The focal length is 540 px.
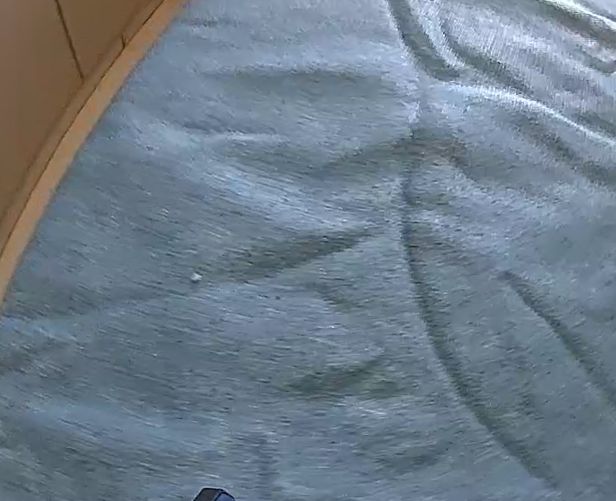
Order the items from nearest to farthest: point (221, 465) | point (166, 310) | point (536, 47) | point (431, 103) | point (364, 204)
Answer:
point (221, 465), point (166, 310), point (364, 204), point (431, 103), point (536, 47)

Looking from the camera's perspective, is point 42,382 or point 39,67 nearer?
point 42,382

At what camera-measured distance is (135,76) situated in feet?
0.801

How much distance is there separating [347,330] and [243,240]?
5.4cm

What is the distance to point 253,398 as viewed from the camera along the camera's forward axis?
0.182m

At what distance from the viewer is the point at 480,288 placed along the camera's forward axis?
20.3 cm

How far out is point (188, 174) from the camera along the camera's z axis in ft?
0.723

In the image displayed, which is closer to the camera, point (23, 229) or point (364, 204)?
point (364, 204)

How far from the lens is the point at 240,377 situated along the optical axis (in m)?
0.185

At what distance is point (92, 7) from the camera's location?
103.7cm

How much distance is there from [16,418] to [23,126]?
973mm

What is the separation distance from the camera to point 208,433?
176mm

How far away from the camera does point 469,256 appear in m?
0.210

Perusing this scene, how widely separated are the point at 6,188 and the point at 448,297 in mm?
1035

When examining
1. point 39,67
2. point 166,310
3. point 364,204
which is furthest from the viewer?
point 39,67

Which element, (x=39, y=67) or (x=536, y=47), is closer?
(x=536, y=47)

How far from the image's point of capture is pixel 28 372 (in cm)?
18.2

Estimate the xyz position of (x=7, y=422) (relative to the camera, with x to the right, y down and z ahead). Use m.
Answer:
(-0.118, 0.056, 0.173)

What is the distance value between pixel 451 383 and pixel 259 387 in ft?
0.231

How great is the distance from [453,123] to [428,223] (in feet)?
0.186

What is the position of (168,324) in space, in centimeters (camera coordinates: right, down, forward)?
(-5.2, 2.5, 19.2)

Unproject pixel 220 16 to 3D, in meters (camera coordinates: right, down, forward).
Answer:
(-0.052, -0.125, 0.266)

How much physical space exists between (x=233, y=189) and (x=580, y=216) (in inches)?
6.10
